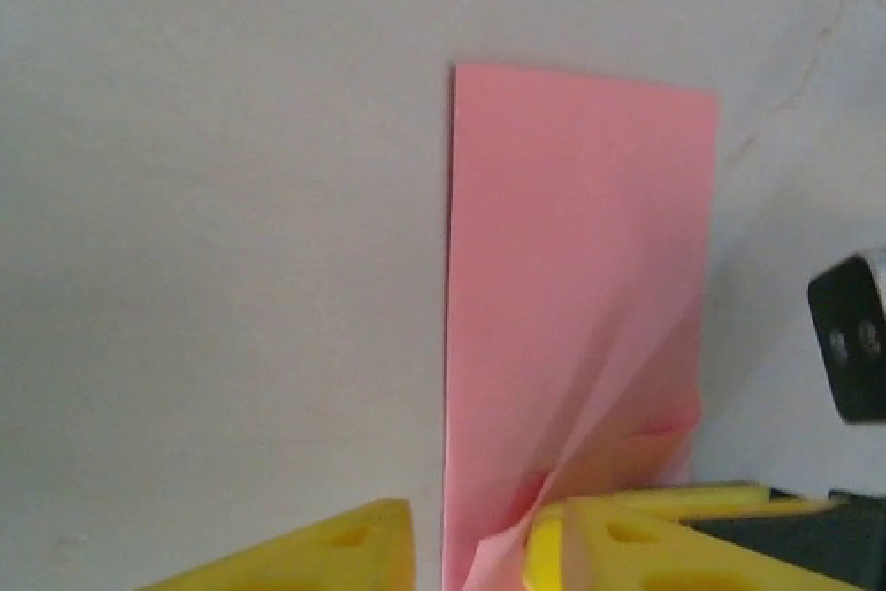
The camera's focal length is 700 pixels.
Prompt: pointing at the pink paper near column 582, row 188: required horizontal and vertical move
a. right 25 mm / up 16 mm
b. left 25 mm / up 16 mm
Response: a

